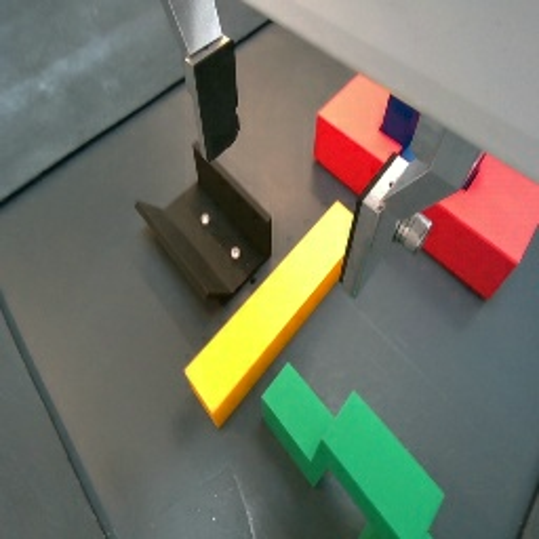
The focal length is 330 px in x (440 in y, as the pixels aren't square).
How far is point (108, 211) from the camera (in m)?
0.392
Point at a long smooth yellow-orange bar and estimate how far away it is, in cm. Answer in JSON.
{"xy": [234, 361], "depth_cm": 27.3}
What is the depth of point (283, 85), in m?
0.493
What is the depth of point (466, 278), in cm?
33.6
